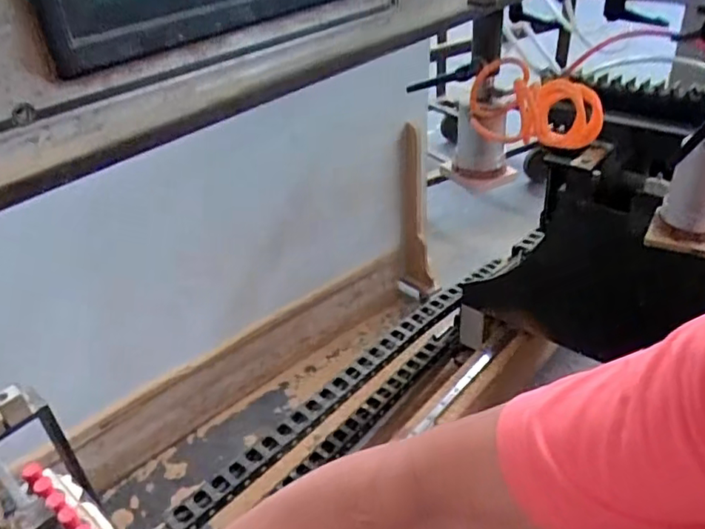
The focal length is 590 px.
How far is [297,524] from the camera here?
37.2 cm

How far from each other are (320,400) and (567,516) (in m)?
1.112

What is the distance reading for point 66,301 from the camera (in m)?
1.392

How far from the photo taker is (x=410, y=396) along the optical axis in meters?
1.673

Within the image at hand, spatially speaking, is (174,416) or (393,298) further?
(393,298)

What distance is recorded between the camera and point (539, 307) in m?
1.617

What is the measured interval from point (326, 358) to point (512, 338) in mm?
618

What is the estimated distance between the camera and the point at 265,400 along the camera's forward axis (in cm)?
175.7

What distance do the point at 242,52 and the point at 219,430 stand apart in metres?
1.568

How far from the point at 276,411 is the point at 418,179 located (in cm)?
124.0

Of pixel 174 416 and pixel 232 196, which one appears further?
pixel 174 416

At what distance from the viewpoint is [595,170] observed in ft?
4.517

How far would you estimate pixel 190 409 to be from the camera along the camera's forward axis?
1.674 meters

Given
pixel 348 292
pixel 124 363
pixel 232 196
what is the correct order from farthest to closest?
pixel 348 292 → pixel 124 363 → pixel 232 196

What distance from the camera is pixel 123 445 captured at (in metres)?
1.519

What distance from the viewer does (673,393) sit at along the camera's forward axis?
261 millimetres

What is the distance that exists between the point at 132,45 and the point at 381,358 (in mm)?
1331

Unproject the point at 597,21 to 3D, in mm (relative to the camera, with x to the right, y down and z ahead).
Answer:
(460, -457, 1102)

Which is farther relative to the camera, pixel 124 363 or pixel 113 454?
pixel 124 363

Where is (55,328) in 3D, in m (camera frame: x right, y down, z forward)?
(-0.734, 0.158, 1.450)

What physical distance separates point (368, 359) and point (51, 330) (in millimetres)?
792

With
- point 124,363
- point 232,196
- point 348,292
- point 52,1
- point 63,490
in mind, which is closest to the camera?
point 52,1

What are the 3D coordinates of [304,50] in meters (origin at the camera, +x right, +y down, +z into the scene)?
(-0.026, -0.117, 0.320)
